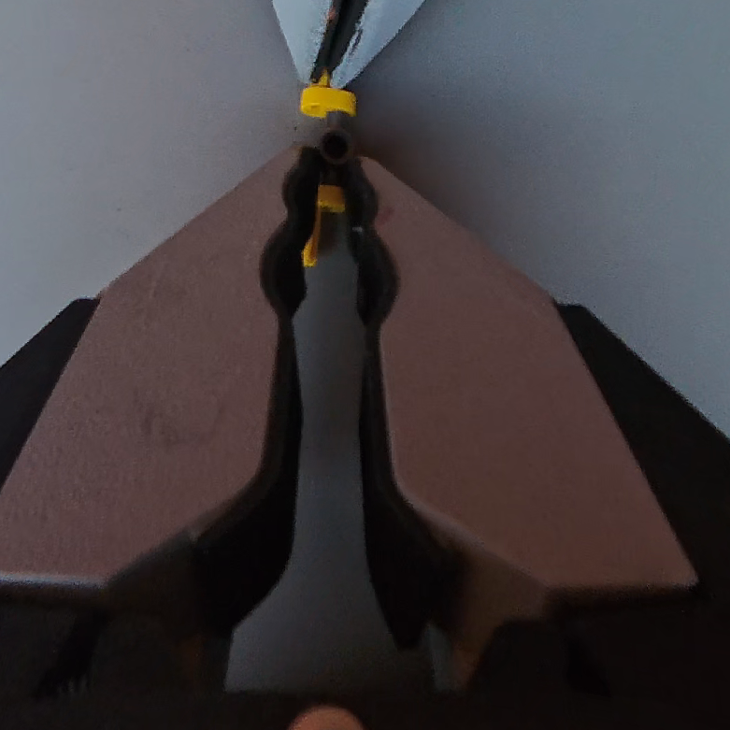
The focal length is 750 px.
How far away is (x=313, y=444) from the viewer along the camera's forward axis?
152 millimetres

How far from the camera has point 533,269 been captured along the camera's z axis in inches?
6.32

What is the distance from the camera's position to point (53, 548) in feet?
0.229

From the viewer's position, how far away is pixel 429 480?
0.076m

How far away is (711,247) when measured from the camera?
168 mm

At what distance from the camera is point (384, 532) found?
0.255 feet

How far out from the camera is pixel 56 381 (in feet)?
0.276
